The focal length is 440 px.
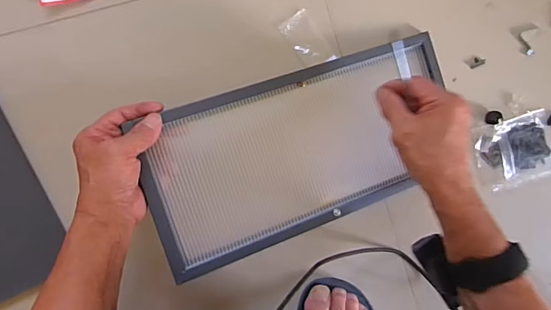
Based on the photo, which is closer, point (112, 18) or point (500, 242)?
point (500, 242)

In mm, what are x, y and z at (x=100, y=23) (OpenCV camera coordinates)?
(-195, -146, 502)

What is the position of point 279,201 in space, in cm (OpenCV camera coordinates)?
(0.5, 5.1, 49.4)

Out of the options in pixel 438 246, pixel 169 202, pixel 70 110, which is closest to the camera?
pixel 438 246

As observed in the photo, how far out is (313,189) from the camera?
0.497m

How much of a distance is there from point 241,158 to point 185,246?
4.26 inches

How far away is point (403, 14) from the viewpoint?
0.526m

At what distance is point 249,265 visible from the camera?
539mm

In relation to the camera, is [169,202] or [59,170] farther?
[59,170]

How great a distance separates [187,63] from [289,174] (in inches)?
7.12

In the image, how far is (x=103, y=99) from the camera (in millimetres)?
519

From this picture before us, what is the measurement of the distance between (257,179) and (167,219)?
0.337ft

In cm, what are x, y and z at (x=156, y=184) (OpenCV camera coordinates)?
(-11.9, 2.9, 45.3)

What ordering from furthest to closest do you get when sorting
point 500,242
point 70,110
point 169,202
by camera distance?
point 70,110 > point 169,202 > point 500,242

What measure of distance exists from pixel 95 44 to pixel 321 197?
30.6 cm

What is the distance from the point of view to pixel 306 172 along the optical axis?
0.497m

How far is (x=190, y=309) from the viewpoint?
1.745 ft

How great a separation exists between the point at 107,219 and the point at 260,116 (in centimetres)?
18.7

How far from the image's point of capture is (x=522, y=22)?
0.542 meters

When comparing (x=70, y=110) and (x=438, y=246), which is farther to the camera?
(x=70, y=110)

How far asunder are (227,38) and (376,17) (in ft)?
0.591

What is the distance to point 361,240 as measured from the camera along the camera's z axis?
1.796ft

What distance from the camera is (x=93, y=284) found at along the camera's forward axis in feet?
1.198
